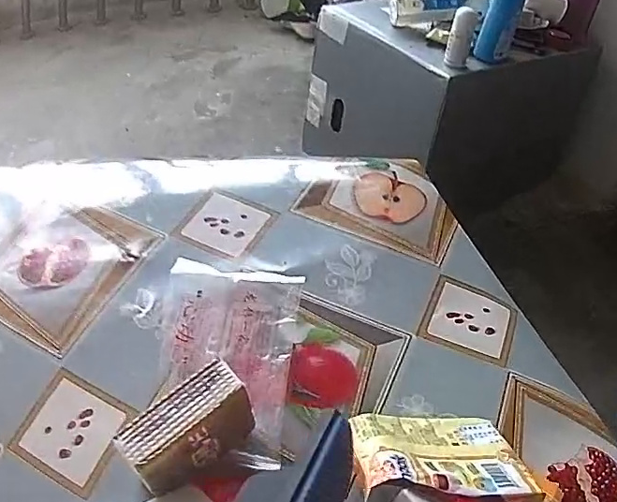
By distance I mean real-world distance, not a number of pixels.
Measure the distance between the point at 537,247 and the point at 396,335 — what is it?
0.935 metres

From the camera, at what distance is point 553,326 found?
104.7 centimetres

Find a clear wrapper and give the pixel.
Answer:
[241,311]

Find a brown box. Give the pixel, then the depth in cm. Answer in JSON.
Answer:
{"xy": [192, 434], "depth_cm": 28.7}

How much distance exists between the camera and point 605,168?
132.3cm

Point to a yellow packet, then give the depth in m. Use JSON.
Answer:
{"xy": [446, 450], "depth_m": 0.287}

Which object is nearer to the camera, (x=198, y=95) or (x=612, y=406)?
(x=612, y=406)

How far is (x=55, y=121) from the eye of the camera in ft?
4.857

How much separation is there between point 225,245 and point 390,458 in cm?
24.0

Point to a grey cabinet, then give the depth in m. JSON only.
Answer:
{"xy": [425, 101], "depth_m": 0.960}

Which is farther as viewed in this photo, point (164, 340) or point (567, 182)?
point (567, 182)

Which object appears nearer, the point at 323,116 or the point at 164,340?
the point at 164,340

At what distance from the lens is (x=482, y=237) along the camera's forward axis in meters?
1.230

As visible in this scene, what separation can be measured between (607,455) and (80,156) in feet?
4.395

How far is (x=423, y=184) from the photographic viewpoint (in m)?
0.538

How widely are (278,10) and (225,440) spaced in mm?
2000

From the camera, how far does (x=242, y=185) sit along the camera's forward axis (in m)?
0.516

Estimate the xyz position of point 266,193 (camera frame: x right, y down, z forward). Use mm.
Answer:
(-38, -50, 510)

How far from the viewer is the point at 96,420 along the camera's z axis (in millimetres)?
341

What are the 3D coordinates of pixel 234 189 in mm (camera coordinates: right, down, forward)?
(-68, -54, 513)

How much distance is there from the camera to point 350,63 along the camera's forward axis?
107.8cm
